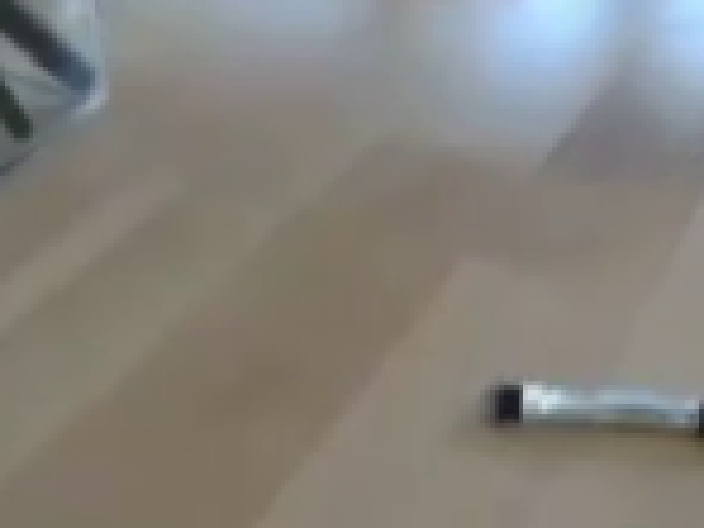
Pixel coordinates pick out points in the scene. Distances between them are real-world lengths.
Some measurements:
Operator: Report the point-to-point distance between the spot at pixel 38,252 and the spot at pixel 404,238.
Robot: approximately 9.3 centimetres
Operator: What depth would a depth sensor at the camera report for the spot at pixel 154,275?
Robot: approximately 27.8 centimetres
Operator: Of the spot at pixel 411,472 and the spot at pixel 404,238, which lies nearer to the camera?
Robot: the spot at pixel 411,472
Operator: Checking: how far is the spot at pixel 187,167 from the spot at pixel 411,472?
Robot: approximately 13.0 centimetres
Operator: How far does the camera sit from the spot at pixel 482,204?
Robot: approximately 31.1 centimetres
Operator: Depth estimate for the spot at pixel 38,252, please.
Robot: approximately 28.4 centimetres
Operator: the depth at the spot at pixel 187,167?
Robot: approximately 32.1 centimetres
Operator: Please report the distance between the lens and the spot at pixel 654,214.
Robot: approximately 31.3 centimetres
